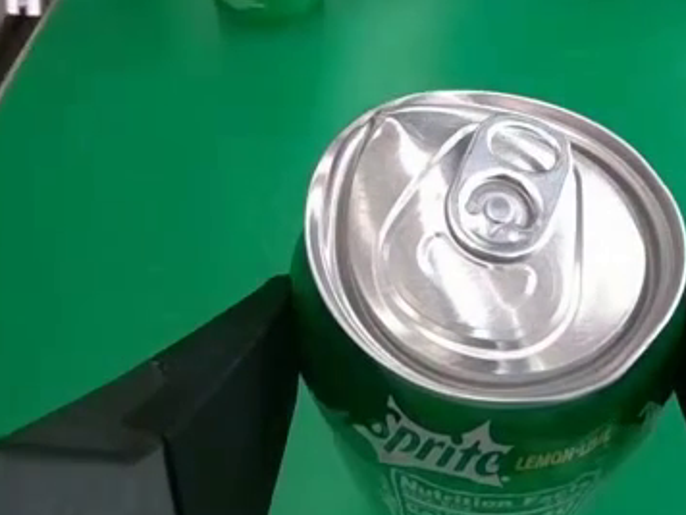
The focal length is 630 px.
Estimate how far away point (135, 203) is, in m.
0.294
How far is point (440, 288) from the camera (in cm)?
8.5
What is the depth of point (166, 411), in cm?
6.2
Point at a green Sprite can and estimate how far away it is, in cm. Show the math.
Pixel: (490, 265)
Edges: (299, 323), (681, 323)
Size in the image = 681 - 299 = 382 px
Real size: about 5.4 cm
Depth = focal length * real size / size in the image = 630 * 5.4 / 382 = 8.9 cm
